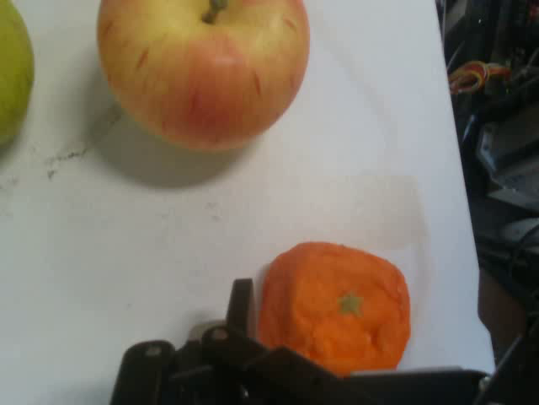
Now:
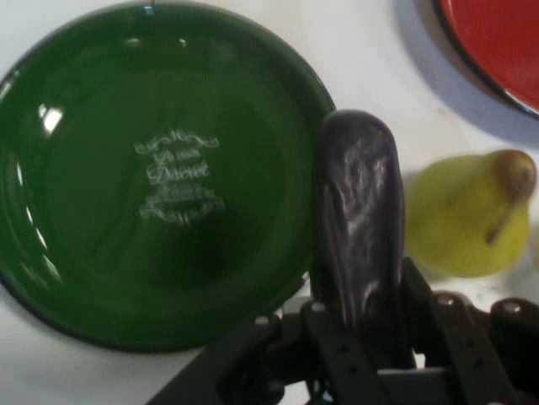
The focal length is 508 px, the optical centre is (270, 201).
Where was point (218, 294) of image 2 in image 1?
out of view
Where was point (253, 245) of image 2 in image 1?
out of view
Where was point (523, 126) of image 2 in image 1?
out of view
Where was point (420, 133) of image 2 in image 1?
out of view
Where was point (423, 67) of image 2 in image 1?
out of view
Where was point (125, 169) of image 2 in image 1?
out of view
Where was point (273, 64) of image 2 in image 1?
out of view
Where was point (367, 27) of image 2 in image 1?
out of view
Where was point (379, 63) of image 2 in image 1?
out of view
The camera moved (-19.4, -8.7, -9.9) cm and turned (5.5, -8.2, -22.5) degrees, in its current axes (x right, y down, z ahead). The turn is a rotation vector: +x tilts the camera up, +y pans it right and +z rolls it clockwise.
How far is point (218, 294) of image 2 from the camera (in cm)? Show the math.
Match in image 1: out of view, so can't triangulate
Depth ≈ 31.2 cm
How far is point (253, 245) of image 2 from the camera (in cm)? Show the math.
Match in image 1: out of view, so can't triangulate
Depth ≈ 32.2 cm
